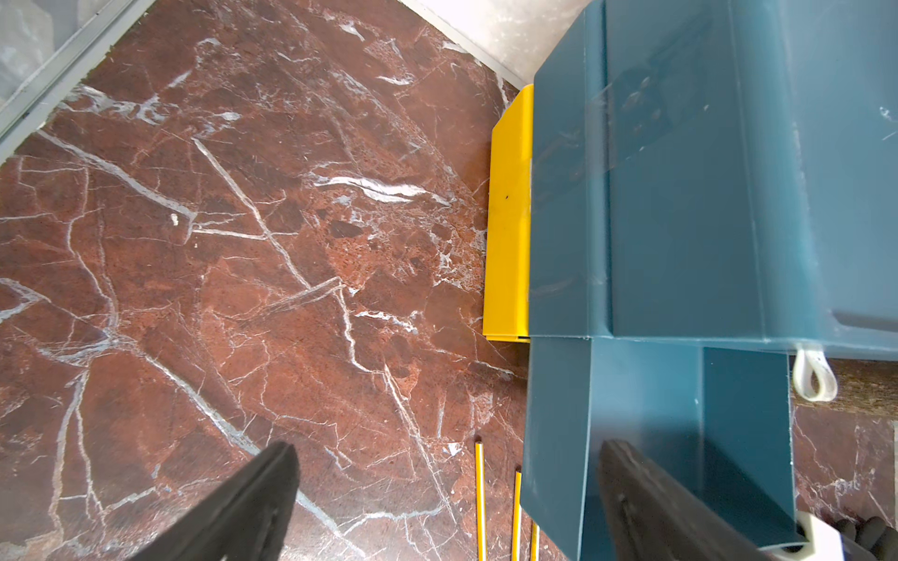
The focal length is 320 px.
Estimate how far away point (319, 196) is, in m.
0.275
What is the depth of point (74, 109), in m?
0.228
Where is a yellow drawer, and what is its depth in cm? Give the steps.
Location: (508, 218)
Edge pixels: (505, 341), (509, 106)
Apparent size = √((509 − 505)² + (341 − 106)²) = 235 px
Actual size ≈ 20.2 cm
Depth = focal length × actual size ÷ apparent size = 320 × 20.2 ÷ 235 = 27.5 cm
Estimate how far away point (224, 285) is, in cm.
24.2
